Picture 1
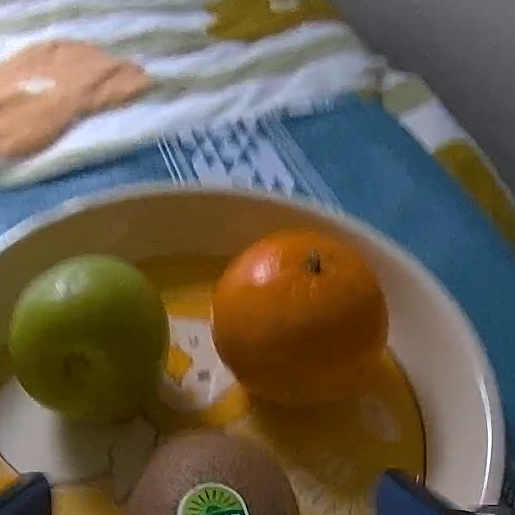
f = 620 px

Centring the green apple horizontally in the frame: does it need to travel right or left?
Right
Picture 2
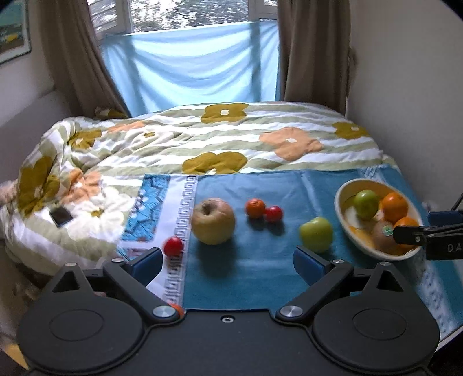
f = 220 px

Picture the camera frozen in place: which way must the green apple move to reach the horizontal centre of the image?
Left
